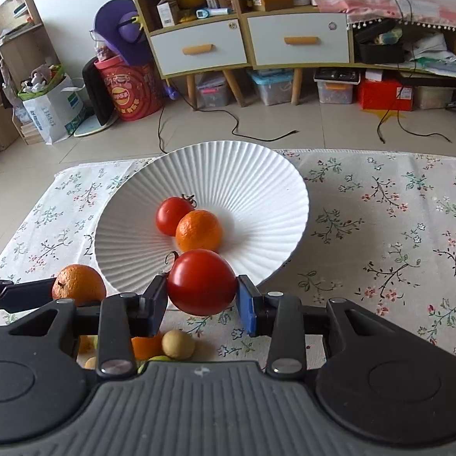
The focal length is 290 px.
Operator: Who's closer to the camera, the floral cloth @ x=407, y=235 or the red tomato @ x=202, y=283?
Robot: the red tomato
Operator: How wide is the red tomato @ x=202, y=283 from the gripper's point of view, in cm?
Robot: 3.2 cm
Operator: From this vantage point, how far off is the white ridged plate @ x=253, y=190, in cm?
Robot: 29.0 cm
